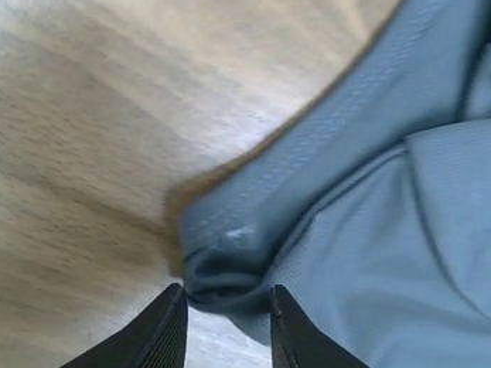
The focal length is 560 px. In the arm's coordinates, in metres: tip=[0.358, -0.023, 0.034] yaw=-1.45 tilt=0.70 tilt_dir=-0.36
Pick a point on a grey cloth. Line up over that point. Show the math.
Grey cloth: pixel (476, 214)
Where the gripper would land: (207, 279)
Error right in the image ≈ 0.092 m
Error up in the image ≈ 0.013 m
Image right, in the arm's axes = (cos(yaw), sin(yaw)) = (cos(-1.45), sin(-1.45)) = (0.121, -0.993)
Image up, in the arm's axes = (-sin(yaw), cos(yaw)) = (0.993, 0.121)
Move = error right · image right + error up · image up = 0.092 · (0.121, -0.993) + 0.013 · (0.993, 0.121) = (0.024, -0.090) m
New position = tip + move = (0.358, -0.023) + (0.024, -0.090) = (0.382, -0.113) m
Distance to move = √(0.024² + (-0.090)²) = 0.093 m
Lined up already (within 0.02 m)? 0.093 ≥ 0.02, so no
